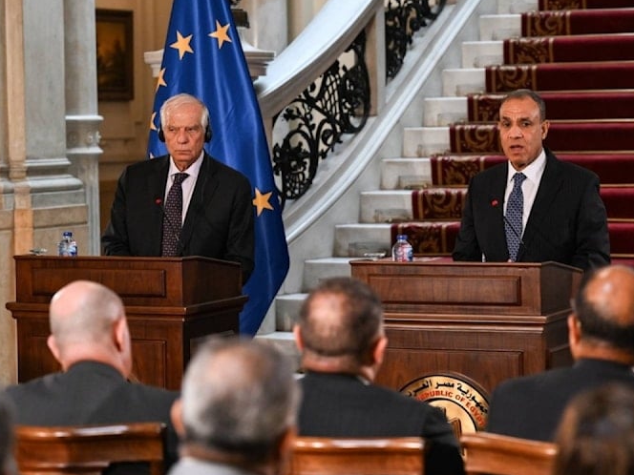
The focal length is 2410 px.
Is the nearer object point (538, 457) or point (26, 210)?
point (538, 457)

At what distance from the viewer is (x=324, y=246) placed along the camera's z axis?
498 inches

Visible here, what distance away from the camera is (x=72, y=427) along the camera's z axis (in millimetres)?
5456

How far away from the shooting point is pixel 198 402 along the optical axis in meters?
3.56

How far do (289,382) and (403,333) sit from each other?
4.25 m

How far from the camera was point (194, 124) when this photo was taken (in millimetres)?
8759

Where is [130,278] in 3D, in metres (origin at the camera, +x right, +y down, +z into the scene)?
(-0.62, 0.14, 8.05)

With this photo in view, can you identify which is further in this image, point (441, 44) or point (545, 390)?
point (441, 44)

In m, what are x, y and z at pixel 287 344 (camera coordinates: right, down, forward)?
(-0.14, 0.51, 11.36)

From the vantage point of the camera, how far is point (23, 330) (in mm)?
8269

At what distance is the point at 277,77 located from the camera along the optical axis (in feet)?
40.1

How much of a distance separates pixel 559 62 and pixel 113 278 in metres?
7.06

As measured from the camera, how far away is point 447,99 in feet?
46.5

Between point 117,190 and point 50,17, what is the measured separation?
2.30 m

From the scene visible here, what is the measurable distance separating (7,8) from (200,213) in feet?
8.36

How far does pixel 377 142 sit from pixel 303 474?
27.8 ft

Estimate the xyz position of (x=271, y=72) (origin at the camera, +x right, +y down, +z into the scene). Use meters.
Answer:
(-0.23, -0.85, 12.39)

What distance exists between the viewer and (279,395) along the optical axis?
359cm

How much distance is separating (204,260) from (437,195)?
487 cm

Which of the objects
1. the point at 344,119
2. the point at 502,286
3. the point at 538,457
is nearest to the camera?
the point at 538,457

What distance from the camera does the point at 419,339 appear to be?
25.9 feet

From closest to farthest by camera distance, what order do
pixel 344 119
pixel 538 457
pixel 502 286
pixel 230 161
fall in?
pixel 538 457 < pixel 502 286 < pixel 230 161 < pixel 344 119

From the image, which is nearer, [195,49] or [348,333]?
[348,333]
